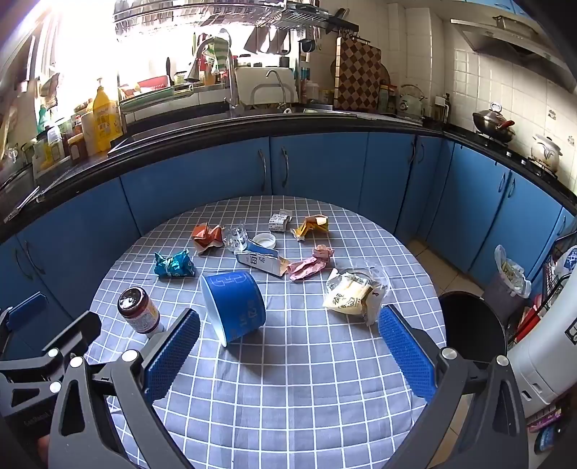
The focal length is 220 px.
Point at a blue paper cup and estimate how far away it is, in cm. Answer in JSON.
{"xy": [234, 307], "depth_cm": 20.9}
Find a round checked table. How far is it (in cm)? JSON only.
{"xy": [306, 378], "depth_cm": 21.1}
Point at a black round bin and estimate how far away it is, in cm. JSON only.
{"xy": [468, 325], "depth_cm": 37.5}
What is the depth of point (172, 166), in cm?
42.6
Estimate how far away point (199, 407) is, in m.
0.176
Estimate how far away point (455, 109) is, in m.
1.089
